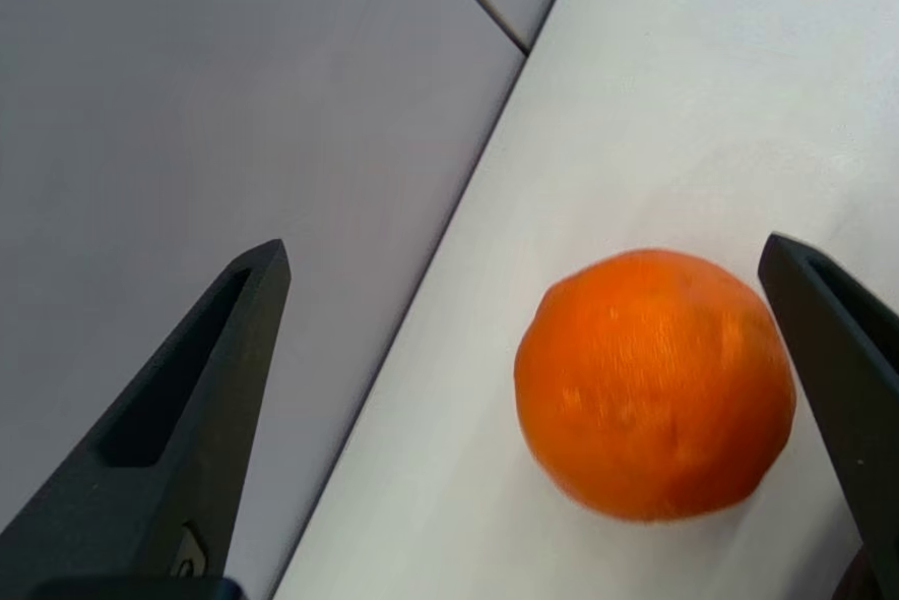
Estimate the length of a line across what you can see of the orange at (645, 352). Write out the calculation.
Actual span ~ 6.6 cm
Endpoints: (624, 252), (682, 519)
Apparent span = sqrt((682 - 624)**2 + (519 - 252)**2) = 273 px
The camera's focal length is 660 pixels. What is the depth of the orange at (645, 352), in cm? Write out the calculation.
Depth = focal length * actual span / apparent span = 660 * 6.6 / 273 = 16.0 cm
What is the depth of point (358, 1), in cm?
17.9
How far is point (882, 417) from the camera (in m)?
0.09
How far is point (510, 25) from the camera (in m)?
0.24
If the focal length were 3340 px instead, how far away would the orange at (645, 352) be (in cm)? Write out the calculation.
Depth = focal length * actual span / apparent span = 3340 * 6.6 / 273 = 80.7 cm
